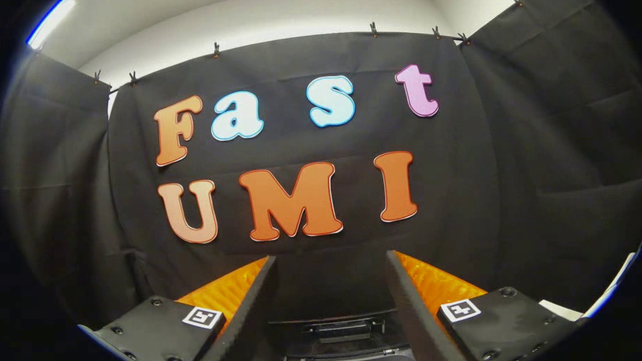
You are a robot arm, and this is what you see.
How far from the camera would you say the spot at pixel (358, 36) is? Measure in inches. 34.1in
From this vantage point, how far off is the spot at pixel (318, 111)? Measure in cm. 84.6cm
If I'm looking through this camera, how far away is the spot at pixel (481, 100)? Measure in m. 0.889m
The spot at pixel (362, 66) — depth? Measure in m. 0.863m
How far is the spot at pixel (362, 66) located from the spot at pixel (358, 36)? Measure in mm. 223mm
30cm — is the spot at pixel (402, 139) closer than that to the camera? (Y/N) N
